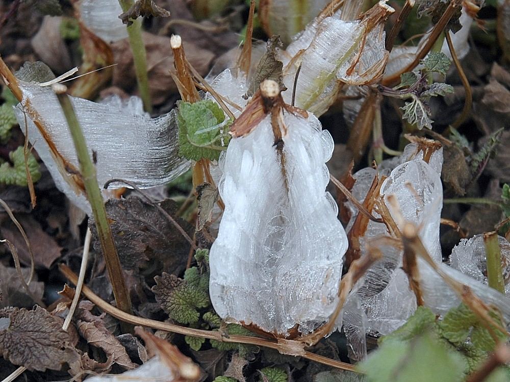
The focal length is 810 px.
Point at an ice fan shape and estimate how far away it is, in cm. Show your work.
Pixel: (277, 230)
Edges: (272, 331), (286, 112)
Apparent size = sqrt((286 - 272)^2 + (331 - 112)^2) = 219 px
Actual size: about 7.6 cm
Distance = focal length * actual size / apparent size = 810 * 7.6 / 219 = 28.1 cm
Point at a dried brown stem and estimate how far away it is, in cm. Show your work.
Pixel: (189, 329)
Edges: (60, 270), (354, 370)
Apparent size = sqrt((354 - 60)^2 + (370 - 270)^2) = 311 px
Actual size: about 11.8 cm
Distance = focal length * actual size / apparent size = 810 * 11.8 / 311 = 30.7 cm
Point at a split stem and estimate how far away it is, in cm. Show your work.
Pixel: (95, 204)
Edges: (58, 83), (130, 330)
Apparent size = sqrt((130 - 58)^2 + (330 - 83)^2) = 257 px
Actual size: about 9.1 cm
Distance = focal length * actual size / apparent size = 810 * 9.1 / 257 = 28.7 cm
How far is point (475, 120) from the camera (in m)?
0.38
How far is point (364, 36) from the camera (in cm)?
32.0
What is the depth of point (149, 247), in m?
0.33
